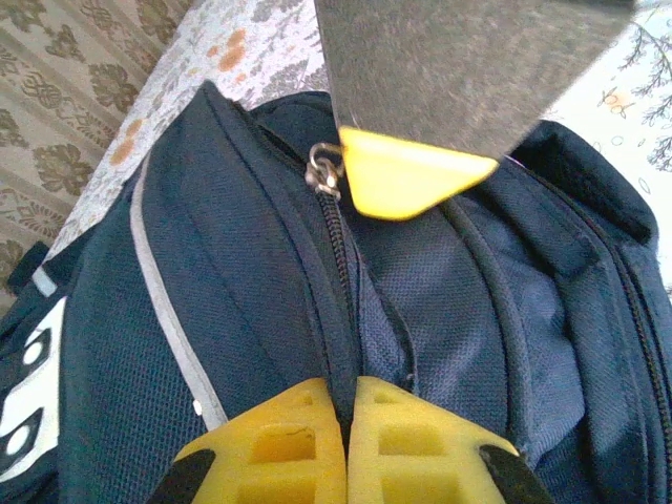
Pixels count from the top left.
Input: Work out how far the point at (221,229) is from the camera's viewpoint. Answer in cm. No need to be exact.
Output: 12
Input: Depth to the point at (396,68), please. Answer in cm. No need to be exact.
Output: 8
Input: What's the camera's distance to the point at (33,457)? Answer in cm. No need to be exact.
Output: 19
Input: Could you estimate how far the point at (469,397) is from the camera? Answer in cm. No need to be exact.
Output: 10
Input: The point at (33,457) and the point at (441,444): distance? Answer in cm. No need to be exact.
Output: 22
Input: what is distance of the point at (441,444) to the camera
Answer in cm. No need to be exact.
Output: 7
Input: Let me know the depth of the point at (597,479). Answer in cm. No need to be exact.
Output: 11
